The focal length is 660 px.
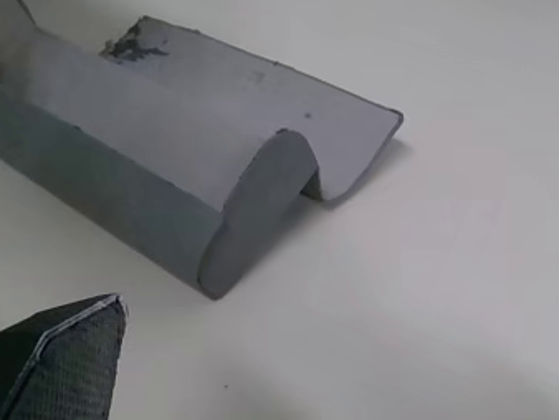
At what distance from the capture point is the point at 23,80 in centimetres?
26.4

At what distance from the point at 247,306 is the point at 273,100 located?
0.11 meters

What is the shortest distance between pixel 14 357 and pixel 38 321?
0.01 meters

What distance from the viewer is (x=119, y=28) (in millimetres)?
348

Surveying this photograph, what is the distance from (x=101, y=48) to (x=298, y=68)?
9.7 centimetres

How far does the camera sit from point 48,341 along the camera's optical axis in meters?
0.07

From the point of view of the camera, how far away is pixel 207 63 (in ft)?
0.99

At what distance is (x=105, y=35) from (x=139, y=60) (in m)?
0.05

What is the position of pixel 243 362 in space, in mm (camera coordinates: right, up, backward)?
(-10, -43, -182)

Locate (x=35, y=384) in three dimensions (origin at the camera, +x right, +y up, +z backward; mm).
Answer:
(-26, -19, -68)

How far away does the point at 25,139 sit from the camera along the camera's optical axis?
8.89 inches

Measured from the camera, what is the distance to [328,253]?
0.730ft

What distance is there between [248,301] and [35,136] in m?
0.09

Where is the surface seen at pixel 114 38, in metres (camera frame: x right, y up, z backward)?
(-0.082, 0.085, -0.339)

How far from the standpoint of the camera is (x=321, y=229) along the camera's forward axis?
233mm

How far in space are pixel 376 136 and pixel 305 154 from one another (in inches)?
2.19

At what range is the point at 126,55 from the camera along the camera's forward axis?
310mm

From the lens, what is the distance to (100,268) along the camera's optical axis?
0.21 meters
